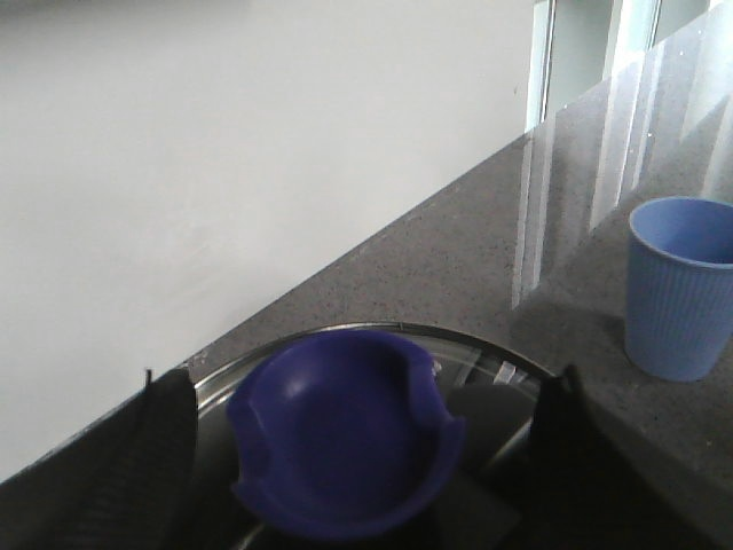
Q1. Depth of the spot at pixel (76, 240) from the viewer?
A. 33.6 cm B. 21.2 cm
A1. A

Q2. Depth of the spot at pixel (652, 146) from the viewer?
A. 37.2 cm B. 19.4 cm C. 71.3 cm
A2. C

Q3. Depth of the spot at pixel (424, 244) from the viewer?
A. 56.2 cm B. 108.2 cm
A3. A

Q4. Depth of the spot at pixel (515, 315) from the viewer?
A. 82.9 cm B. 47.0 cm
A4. B

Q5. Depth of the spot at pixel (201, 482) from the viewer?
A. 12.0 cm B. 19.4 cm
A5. B

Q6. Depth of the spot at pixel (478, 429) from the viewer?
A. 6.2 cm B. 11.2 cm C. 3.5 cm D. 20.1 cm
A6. D

